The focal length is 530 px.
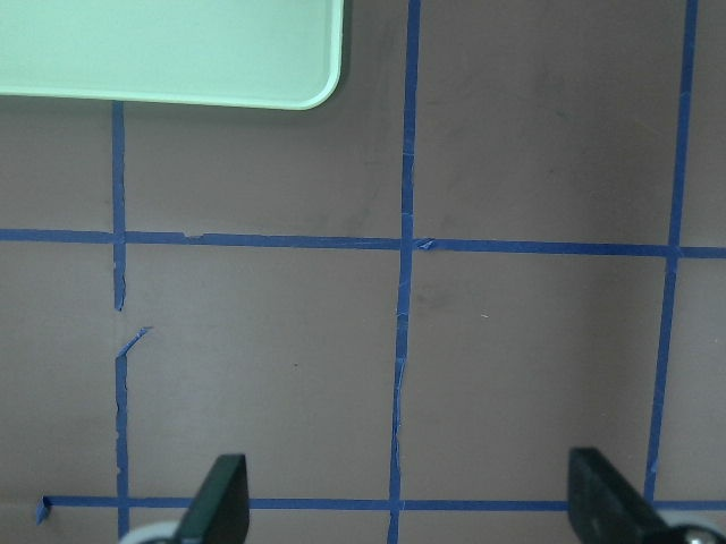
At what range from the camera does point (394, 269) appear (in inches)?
17.92

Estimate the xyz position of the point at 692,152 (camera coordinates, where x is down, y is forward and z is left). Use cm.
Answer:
(-10.5, 45.3, -28.3)

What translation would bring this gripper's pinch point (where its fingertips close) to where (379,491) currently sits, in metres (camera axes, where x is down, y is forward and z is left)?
(0.140, 0.318, -0.001)

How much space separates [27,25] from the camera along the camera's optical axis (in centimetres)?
41.8

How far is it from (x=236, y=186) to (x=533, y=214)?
0.254m

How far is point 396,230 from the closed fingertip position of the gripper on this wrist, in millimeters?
306

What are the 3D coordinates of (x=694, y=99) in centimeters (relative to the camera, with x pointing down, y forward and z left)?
(-14.9, 44.8, -28.2)

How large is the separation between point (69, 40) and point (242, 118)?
14.9 centimetres

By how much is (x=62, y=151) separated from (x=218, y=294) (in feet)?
0.563

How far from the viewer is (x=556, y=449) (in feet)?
1.577

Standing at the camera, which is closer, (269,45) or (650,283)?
(269,45)

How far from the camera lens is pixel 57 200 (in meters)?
0.436

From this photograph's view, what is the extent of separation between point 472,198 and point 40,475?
0.450 meters

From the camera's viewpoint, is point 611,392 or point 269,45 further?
point 611,392

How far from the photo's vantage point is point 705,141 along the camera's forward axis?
45.2cm

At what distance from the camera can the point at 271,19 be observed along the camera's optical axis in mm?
426

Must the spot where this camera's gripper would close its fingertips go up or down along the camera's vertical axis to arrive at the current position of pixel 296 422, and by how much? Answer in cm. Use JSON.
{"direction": "down", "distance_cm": 7.4}

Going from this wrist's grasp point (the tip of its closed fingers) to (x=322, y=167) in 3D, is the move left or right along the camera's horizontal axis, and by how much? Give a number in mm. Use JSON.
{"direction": "left", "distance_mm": 47}

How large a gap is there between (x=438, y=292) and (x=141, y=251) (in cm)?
25.6

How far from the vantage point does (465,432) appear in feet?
1.559

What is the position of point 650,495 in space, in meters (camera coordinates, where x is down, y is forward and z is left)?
(0.208, 0.490, -0.267)

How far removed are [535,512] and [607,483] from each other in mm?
416

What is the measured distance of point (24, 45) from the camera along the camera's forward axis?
0.420 metres

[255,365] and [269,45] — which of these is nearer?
[269,45]

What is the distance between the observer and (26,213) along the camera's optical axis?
436 millimetres
